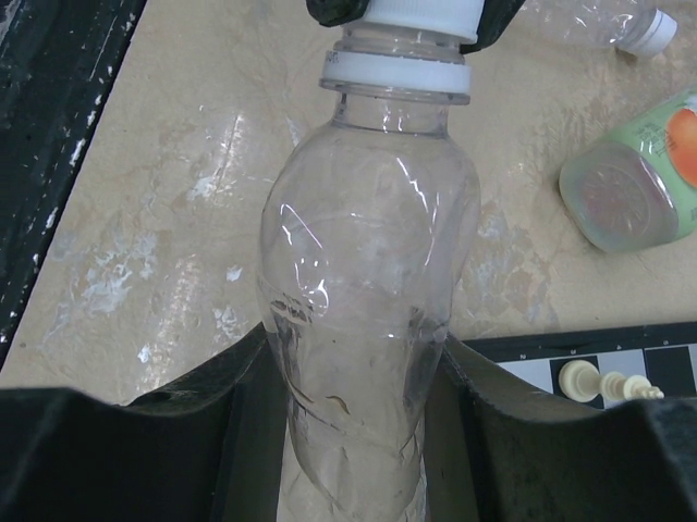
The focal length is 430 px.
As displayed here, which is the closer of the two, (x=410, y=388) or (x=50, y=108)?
(x=410, y=388)

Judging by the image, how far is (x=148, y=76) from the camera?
27.5cm

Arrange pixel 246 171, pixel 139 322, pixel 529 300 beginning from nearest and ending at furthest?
pixel 139 322, pixel 246 171, pixel 529 300

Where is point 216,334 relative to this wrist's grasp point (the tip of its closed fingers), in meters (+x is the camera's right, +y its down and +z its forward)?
(-0.085, 0.023, 0.112)

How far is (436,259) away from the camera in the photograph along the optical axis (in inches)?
3.48

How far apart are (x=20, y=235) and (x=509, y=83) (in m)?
0.342

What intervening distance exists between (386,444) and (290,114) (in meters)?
0.248

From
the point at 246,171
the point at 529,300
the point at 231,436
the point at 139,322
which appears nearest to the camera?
the point at 231,436

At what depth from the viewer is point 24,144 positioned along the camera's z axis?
253 millimetres

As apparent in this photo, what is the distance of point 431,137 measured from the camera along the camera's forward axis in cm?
8.7

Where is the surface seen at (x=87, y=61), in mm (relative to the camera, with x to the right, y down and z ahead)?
(-170, -130, 267)

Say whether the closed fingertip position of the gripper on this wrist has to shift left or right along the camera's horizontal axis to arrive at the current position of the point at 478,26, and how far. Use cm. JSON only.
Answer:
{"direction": "right", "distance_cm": 2.6}

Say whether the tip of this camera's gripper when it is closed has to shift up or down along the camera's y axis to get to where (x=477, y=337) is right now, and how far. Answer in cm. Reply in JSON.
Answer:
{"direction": "down", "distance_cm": 2.9}

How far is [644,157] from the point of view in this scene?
9.45 inches

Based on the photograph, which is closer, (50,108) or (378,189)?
(378,189)

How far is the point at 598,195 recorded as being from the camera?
27.9 cm

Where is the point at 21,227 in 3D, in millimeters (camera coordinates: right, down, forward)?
(-196, -23, 247)

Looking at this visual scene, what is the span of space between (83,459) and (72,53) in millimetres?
311

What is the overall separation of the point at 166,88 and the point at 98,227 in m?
0.100

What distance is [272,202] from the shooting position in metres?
0.094

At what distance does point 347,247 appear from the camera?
0.085m

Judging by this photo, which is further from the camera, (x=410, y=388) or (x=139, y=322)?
(x=139, y=322)

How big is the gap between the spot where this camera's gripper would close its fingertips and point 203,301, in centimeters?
14.6

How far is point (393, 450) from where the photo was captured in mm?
91

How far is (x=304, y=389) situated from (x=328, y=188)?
0.142 feet

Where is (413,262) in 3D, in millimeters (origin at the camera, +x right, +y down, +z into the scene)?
(11, -1, 86)

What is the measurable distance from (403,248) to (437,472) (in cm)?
5.9
